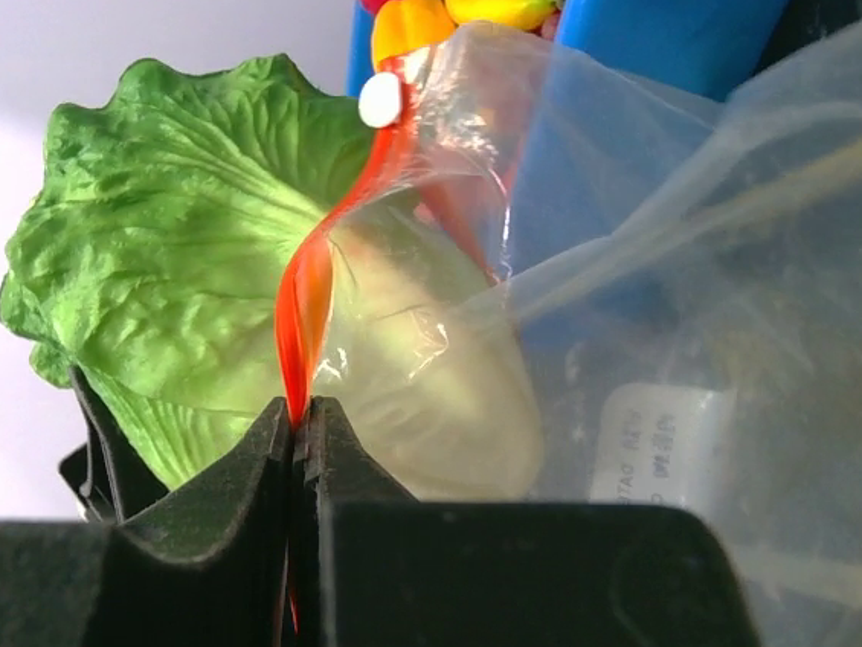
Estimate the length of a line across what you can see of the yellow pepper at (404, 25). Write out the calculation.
Real size ≈ 5.9 cm
Edges: (372, 40), (444, 8)
Size in pixels = sqrt((444 - 372)^2 + (40 - 8)^2) = 79 px
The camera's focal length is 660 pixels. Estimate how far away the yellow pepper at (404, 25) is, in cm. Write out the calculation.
Distance = focal length * real size / size in pixels = 660 * 5.9 / 79 = 49.3 cm
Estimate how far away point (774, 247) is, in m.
0.249
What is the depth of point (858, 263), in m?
0.248
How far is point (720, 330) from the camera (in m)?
0.235
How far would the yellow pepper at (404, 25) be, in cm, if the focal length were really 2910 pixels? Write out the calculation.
Distance = focal length * real size / size in pixels = 2910 * 5.9 / 79 = 217.3 cm
